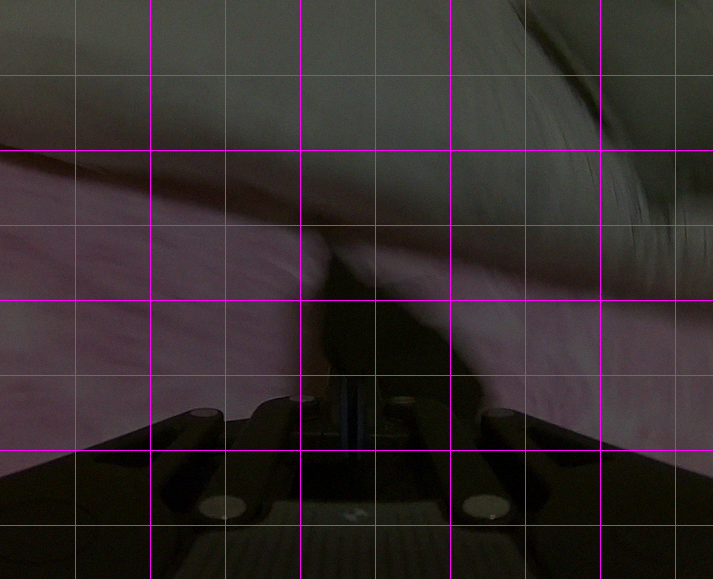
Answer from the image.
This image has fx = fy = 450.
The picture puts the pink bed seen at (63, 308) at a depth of 244mm.
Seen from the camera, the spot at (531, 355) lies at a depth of 318mm.
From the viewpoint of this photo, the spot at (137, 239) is 286mm away.
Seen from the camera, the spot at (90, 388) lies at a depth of 225mm.
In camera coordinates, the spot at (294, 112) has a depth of 268mm.
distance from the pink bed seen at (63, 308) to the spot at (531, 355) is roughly 330mm
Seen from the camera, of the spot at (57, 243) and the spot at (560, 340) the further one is the spot at (560, 340).
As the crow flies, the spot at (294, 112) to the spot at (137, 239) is 138mm.
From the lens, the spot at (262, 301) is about 287mm away.
